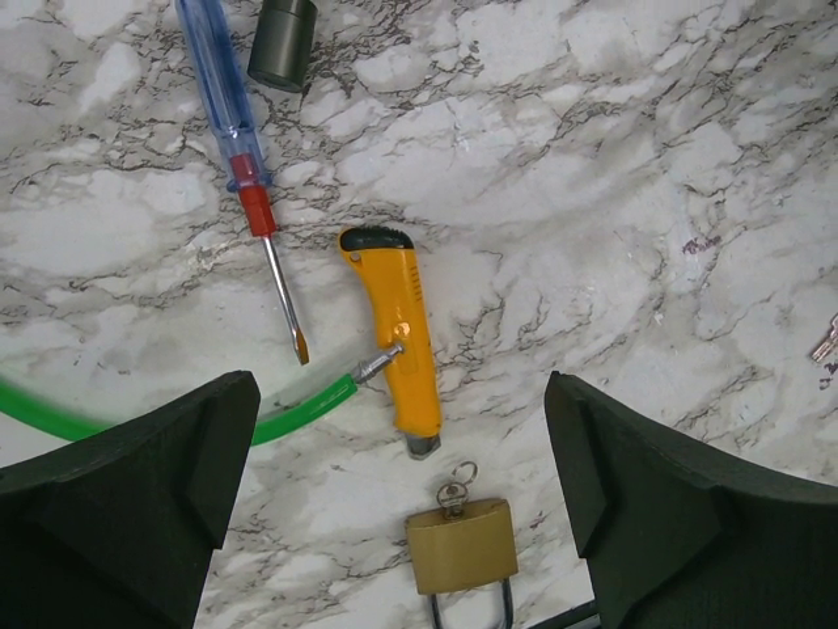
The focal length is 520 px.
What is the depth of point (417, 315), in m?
0.284
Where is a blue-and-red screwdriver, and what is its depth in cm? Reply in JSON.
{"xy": [219, 77], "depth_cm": 25.2}
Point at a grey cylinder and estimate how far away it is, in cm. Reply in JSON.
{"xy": [283, 38], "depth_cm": 24.3}
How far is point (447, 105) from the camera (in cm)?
28.2
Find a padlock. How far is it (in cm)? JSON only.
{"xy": [461, 543], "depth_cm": 31.6}
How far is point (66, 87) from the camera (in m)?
0.260
